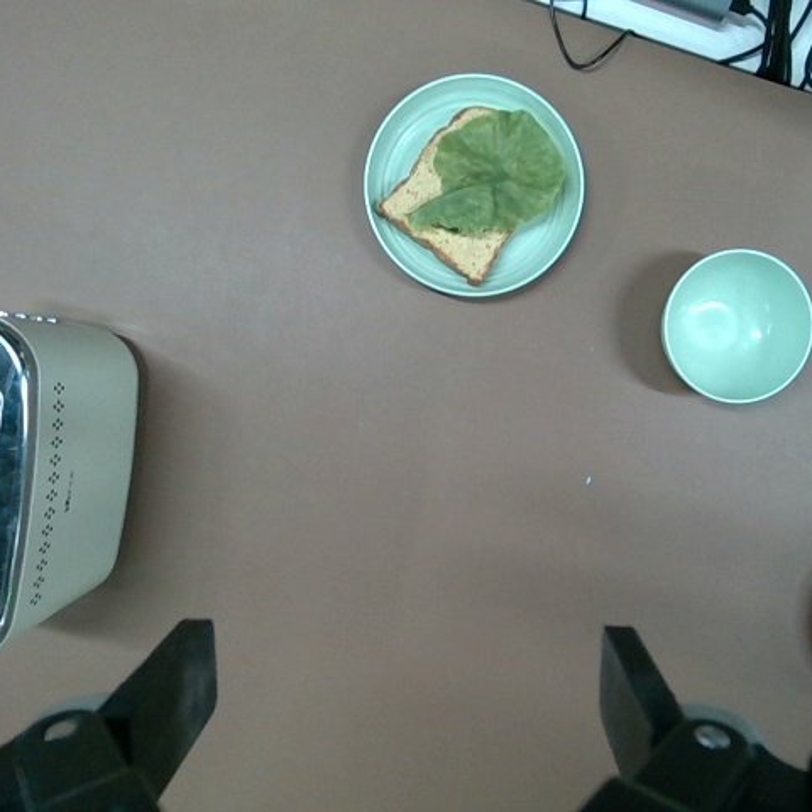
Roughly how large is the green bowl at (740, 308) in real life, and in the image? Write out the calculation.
Real size ≈ 13.6 cm
Edge pixels: (704, 395), (773, 257)
Apparent size = sqrt((773 - 704)^2 + (395 - 257)^2) = 154 px
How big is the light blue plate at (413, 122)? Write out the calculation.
Real size ≈ 20.2 cm
Edge pixels: (474, 75), (474, 296)
Apparent size = 296 - 75 = 221 px
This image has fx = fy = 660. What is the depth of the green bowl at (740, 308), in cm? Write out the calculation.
Distance from the camera = focal length * real size / apparent size = 660 * 13.6 / 154 = 58.3 cm
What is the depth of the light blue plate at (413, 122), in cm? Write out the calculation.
Distance from the camera = focal length * real size / apparent size = 660 * 20.2 / 221 = 60.3 cm
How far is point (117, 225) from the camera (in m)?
0.610
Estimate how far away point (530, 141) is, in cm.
59.2
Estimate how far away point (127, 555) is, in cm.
62.8
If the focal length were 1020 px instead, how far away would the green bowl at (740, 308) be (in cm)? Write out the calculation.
Distance from the camera = focal length * real size / apparent size = 1020 * 13.6 / 154 = 90.1 cm
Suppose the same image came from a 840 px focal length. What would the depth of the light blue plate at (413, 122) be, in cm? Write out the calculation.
Distance from the camera = focal length * real size / apparent size = 840 * 20.2 / 221 = 76.8 cm
